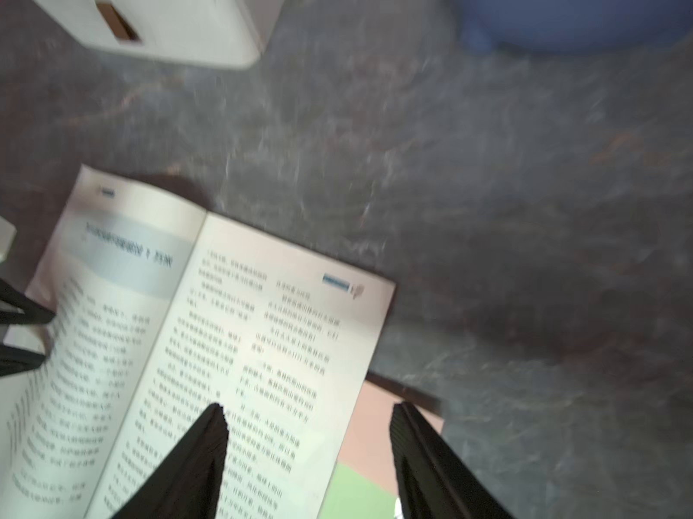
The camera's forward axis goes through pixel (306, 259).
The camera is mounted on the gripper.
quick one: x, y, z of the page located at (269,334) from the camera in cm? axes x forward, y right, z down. (23.3, -2.9, 5.9)
